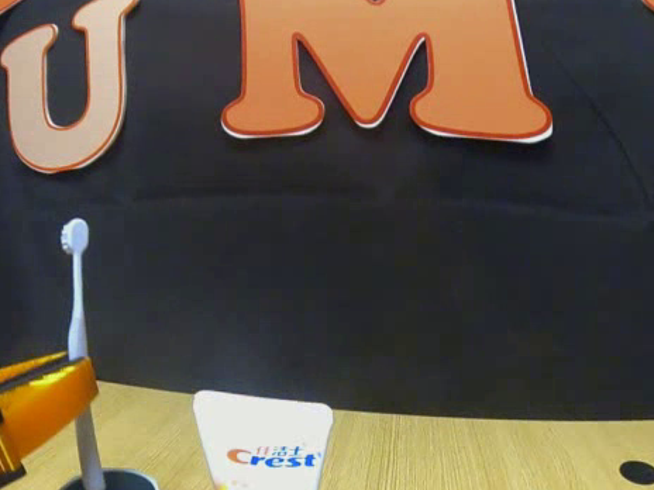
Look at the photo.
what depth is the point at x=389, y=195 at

18.9 inches

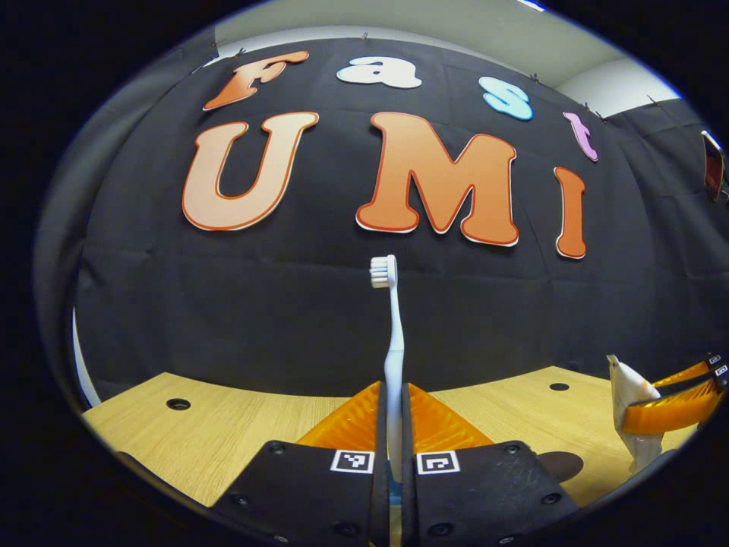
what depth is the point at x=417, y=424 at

3.3 inches

